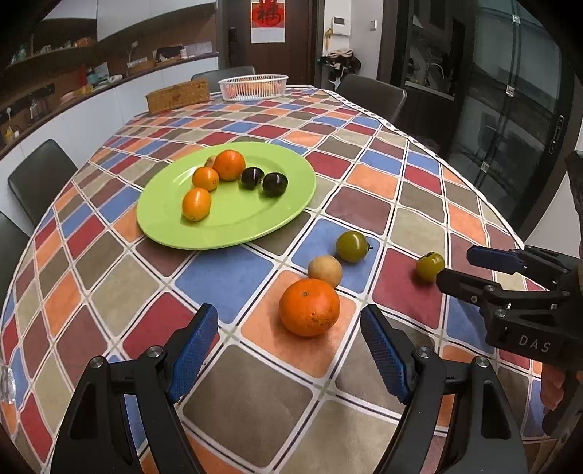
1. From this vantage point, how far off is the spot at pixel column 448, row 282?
129 mm
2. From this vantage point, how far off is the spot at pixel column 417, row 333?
148 mm
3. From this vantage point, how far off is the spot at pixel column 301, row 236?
216 mm
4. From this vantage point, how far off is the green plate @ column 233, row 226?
204 mm
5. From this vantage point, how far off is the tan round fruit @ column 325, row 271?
162 mm
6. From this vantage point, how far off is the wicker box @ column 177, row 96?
631 mm
